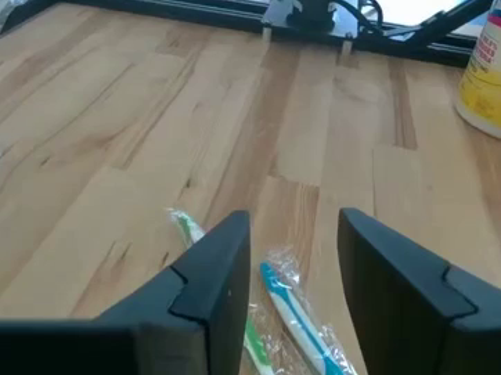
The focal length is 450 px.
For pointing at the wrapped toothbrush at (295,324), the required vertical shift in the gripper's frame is down.
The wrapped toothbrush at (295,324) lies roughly 17 cm from the fingertips.
